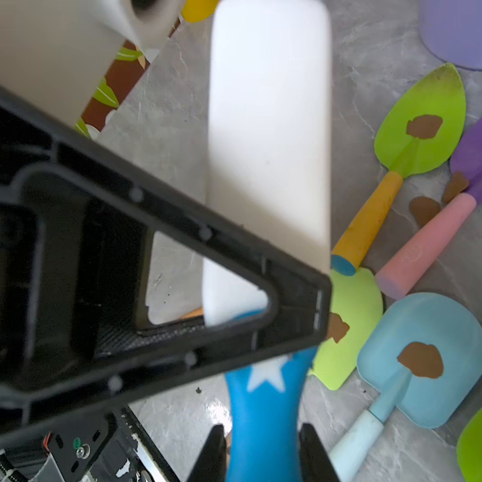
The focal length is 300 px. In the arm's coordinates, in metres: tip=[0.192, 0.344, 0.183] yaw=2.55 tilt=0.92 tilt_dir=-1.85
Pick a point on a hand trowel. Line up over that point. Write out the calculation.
Hand trowel: at (262, 421)
Going straight down, the gripper lands at: (341, 421)
Gap right in the picture: about 0.010 m (as if seen from straight overhead; perspective puts the point's pixel left of the landing spot)
Gap up in the picture: about 0.007 m
Picture right, in the arm's axes = (cos(yaw), sin(yaw)) = (cos(2.55), sin(2.55)) = (-0.830, 0.558)
Picture up, in the arm's axes = (-sin(yaw), cos(yaw)) = (-0.558, -0.830)
Move = gap right * picture right + gap up * picture up = 0.010 * (-0.830, 0.558) + 0.007 * (-0.558, -0.830) = (-0.012, 0.000) m
Target = tip + move = (0.192, 0.344) + (-0.012, 0.000) = (0.180, 0.344) m
Length of the move = sqrt((-0.012)^2 + 0.000^2) = 0.012 m
Lined up to begin with (within 0.02 m)? 0.012 < 0.02, so yes
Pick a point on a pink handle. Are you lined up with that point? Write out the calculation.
Pink handle: at (422, 244)
Going straight down, the gripper lands at: (341, 421)
Gap right in the picture: about 0.077 m
Gap up in the picture: about 0.118 m
Picture right, in the arm's axes = (cos(yaw), sin(yaw)) = (cos(2.55), sin(2.55)) = (-0.830, 0.558)
Picture up, in the arm's axes = (-sin(yaw), cos(yaw)) = (-0.558, -0.830)
Move = gap right * picture right + gap up * picture up = 0.077 * (-0.830, 0.558) + 0.118 * (-0.558, -0.830) = (-0.130, -0.055) m
Target = tip + move = (0.192, 0.344) + (-0.130, -0.055) = (0.062, 0.289) m
Length of the move = sqrt((-0.130)^2 + (-0.055)^2) = 0.141 m
Lined up (within 0.02 m)? 0.141 >= 0.02, so no
